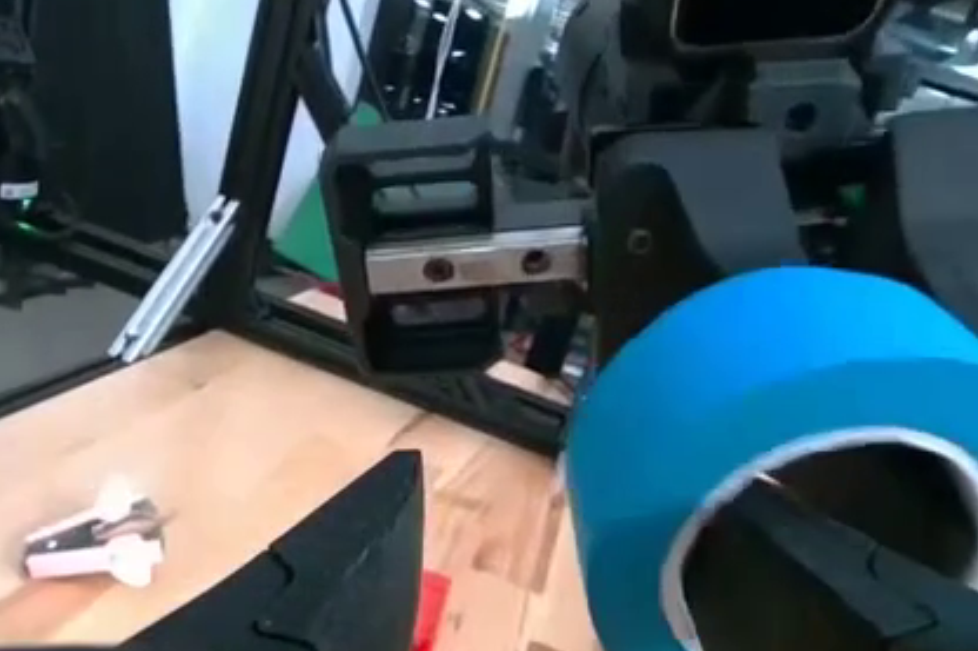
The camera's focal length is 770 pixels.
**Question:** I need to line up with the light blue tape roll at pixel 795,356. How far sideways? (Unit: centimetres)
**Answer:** 2.4 cm right.

